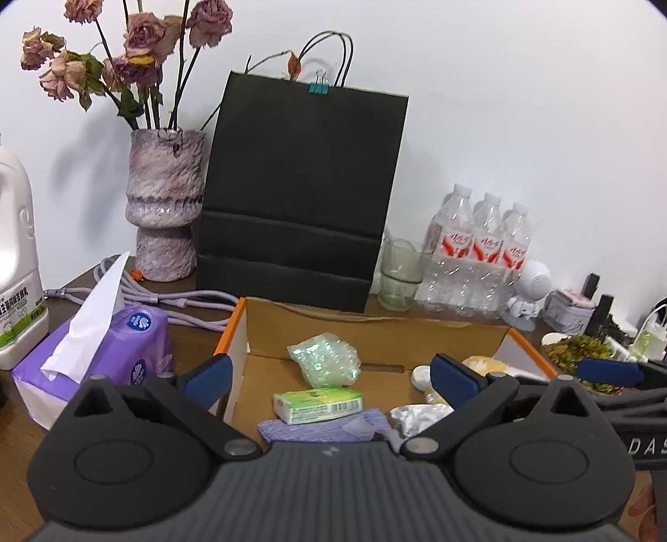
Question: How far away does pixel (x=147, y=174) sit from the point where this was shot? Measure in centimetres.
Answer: 37.6 cm

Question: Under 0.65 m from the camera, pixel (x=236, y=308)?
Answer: Yes

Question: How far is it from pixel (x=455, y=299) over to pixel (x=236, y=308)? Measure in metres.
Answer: 0.415 m

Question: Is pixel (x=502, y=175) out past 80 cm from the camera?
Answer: No

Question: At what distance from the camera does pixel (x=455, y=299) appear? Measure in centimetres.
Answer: 55.0 cm

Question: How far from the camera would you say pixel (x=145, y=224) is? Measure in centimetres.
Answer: 40.1 cm

